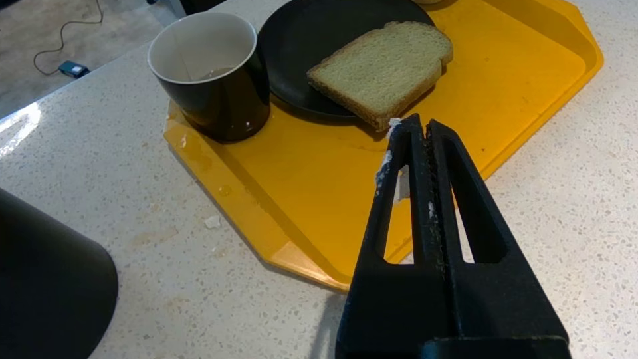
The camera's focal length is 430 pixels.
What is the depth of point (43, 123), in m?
0.450
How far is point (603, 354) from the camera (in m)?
0.313
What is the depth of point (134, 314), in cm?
33.2
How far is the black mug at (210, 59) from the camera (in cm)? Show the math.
Actual size ≈ 12.0 cm
Edge pixels: (182, 18), (258, 130)
Apparent size = √((258 − 182)² + (130 − 18)²) = 135 px
Depth = focal length × actual size / apparent size = 430 × 12.0 / 135 = 38.2 cm
